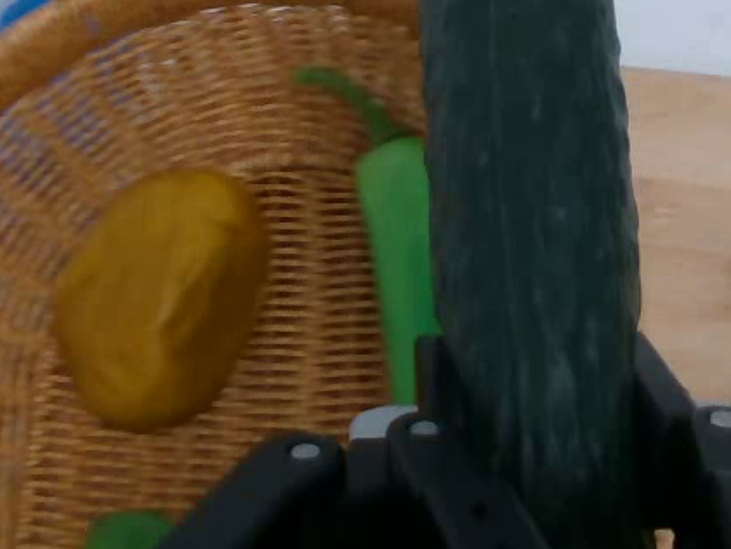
Question: What depth does the camera see the spot at pixel 35,353 at? No need to be exact.
Answer: 16 inches

Question: What depth does the camera see the brown potato at pixel 160,297 at? No need to be exact.
Answer: 14 inches

Question: What depth does the camera see the cucumber at pixel 530,191 at? No need to be exact.
Answer: 6 inches

Question: What depth does the camera see the spot at pixel 532,33 at? No need to be exact.
Answer: 6 inches

Question: What depth does the camera see the spot at pixel 164,412 at? No need to be exact.
Answer: 14 inches

Question: What depth does the camera see the spot at pixel 379,46 at? No need to be exact.
Answer: 15 inches

